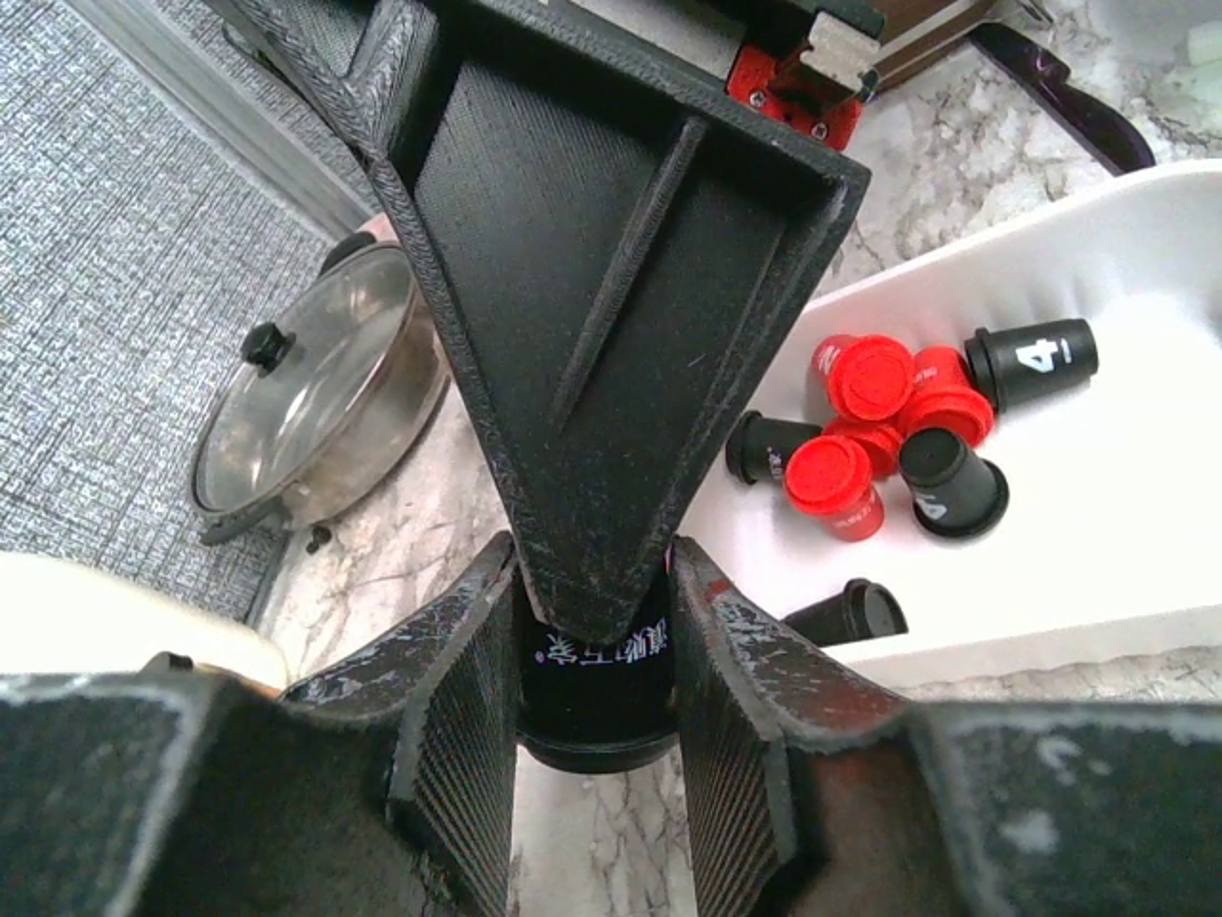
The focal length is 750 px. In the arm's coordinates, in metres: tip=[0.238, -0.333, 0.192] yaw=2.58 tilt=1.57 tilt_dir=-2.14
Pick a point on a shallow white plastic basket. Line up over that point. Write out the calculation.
Shallow white plastic basket: pixel (1100, 564)
Spot straight below the gripper: (893, 782)
Offset right in the image ≈ 0.091 m
Offset up in the image ≈ 0.058 m
Image right, in the arm's axes = (cos(yaw), sin(yaw)) = (cos(2.58), sin(2.58)) = (-0.846, 0.533)
Image up, in the arm's axes = (-sin(yaw), cos(yaw)) = (-0.533, -0.846)
Move = offset right × image right + offset up × image up = 0.091 × (-0.846, 0.533) + 0.058 × (-0.533, -0.846) = (-0.108, -0.001) m
New position = tip + move = (0.238, -0.333) + (-0.108, -0.001) = (0.130, -0.334) m
Distance to move = √((-0.108)² + (-0.001)²) = 0.108 m
Lined up already (within 0.02 m)? 0.108 ≥ 0.02, so no
